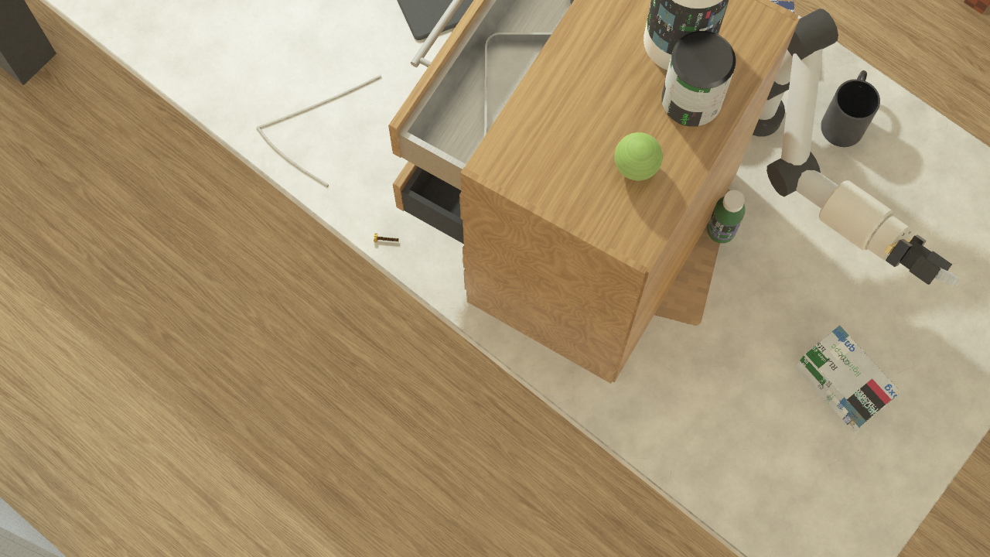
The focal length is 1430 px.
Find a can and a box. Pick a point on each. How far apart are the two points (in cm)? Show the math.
Can: pixel (698, 78), depth: about 162.9 cm
Box: pixel (847, 378), depth: about 206.1 cm
Difference in the image plane: about 46.4 cm
Depth difference = 206.1 - 162.9 = 43.2 cm
Straight-line distance = sqrt(difference in the image plane^2 + depth difference^2) = sqrt(46.4^2 + 43.2^2) = 63.4 cm
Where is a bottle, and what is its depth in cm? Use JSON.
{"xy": [726, 217], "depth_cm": 211.8}
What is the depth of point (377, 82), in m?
2.297
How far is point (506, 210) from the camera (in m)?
1.735
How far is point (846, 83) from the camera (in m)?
2.191
